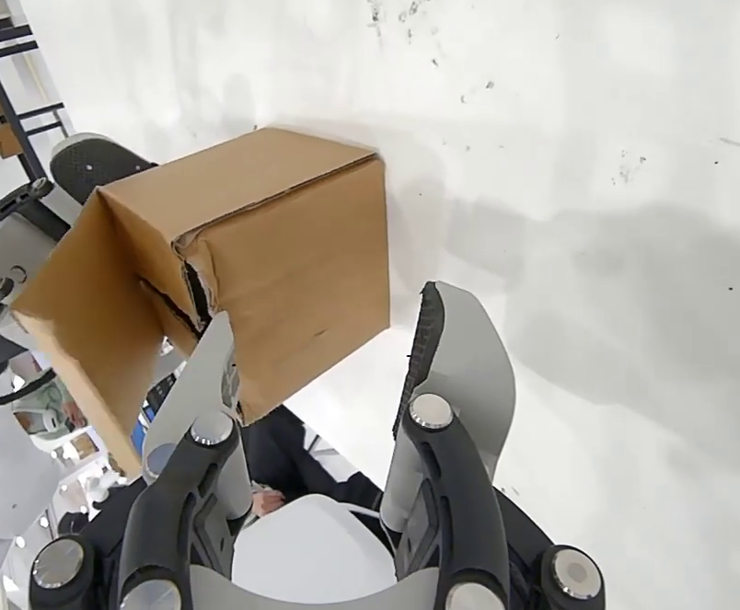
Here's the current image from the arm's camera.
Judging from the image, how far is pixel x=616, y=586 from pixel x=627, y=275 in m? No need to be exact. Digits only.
0.14
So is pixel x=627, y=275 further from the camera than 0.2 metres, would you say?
No.
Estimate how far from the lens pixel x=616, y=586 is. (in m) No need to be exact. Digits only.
0.17
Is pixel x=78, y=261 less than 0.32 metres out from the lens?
Yes.
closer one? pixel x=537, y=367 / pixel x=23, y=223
pixel x=537, y=367
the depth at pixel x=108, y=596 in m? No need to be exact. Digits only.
0.07
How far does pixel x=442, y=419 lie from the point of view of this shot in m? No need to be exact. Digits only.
0.08
